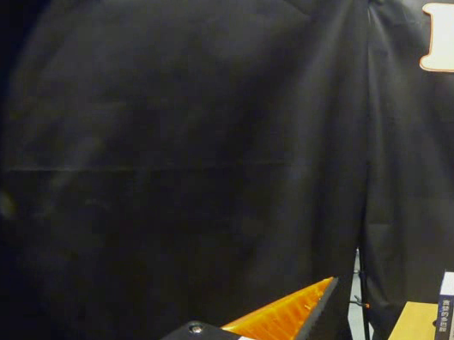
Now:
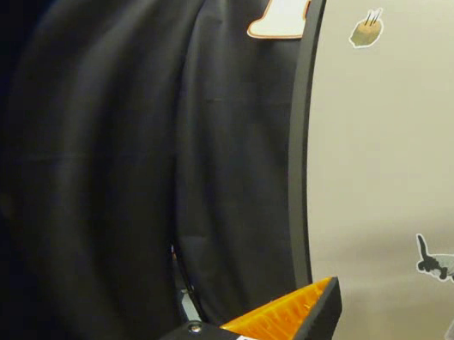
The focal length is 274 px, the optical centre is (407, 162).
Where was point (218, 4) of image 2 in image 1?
[380, 37]
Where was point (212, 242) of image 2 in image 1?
[391, 228]
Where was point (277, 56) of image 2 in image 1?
[446, 85]
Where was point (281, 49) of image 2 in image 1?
[449, 79]
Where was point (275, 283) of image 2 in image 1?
[440, 264]
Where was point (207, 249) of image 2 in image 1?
[386, 234]
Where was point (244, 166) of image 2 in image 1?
[424, 169]
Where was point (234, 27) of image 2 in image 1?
[400, 58]
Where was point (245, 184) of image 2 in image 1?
[425, 182]
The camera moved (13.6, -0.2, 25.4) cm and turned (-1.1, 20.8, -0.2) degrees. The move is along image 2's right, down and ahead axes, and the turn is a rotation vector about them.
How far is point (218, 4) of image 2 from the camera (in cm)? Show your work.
In image 1: (380, 37)
Lens distortion: too large to triangulate
Estimated depth ≈ 50.1 cm
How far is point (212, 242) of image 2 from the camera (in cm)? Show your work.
In image 1: (391, 228)
Lens distortion: too large to triangulate
Estimated depth ≈ 53.9 cm
